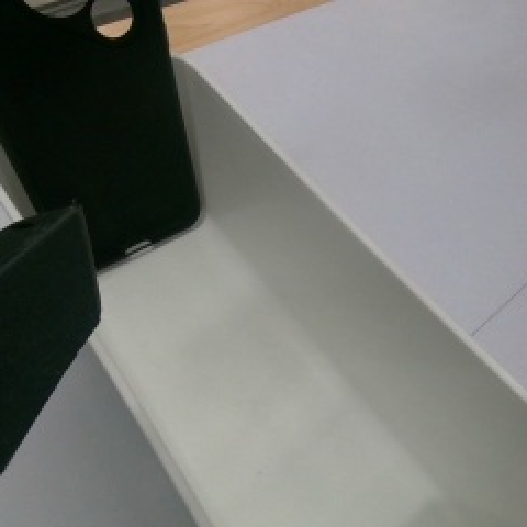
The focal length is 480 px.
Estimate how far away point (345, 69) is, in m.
0.39
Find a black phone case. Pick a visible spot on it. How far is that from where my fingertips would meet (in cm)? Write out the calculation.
Where the fingertips would meet: at (324, 243), depth ≈ 10.8 cm
Black phone case: at (75, 88), depth ≈ 19.6 cm
Forward = object depth - fingertip depth = 19.6 - 10.8 = 8.8 cm
Right of the fingertips ≈ -9.9 cm
Down from the fingertips ≈ -6.8 cm
Total distance = √(forward² + right² + down²) = √(8.8² + (-9.9)² + (-6.8)²) = 14.9 cm
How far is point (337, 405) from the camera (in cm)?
22.5
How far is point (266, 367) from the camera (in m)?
0.23
